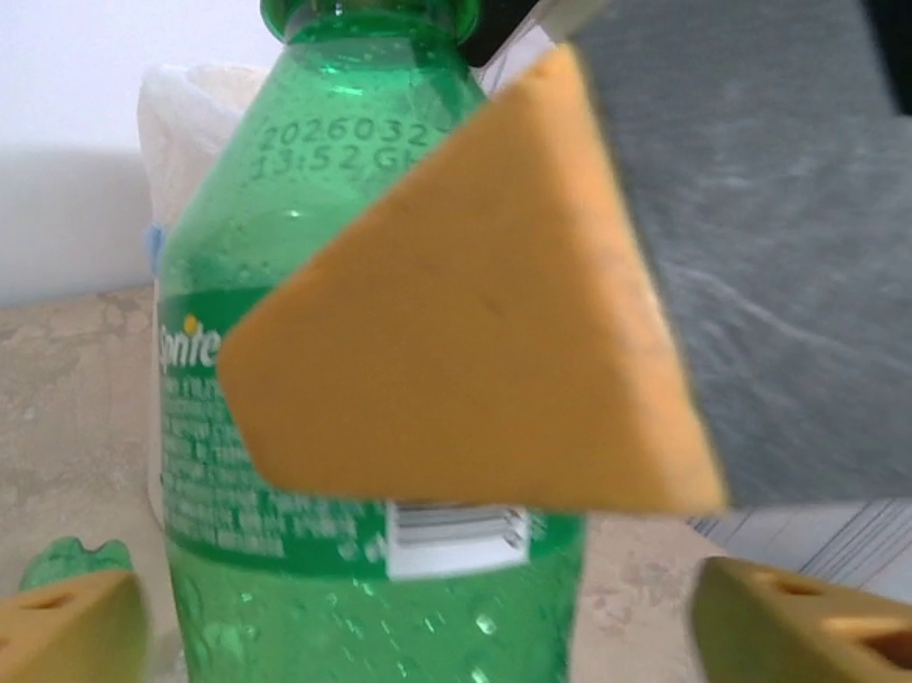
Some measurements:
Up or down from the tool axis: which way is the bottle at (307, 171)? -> up
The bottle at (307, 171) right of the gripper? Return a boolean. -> false
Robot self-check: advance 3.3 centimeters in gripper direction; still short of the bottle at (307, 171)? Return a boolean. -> false
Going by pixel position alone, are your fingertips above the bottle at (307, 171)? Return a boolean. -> false
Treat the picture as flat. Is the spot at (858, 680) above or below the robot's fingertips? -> below
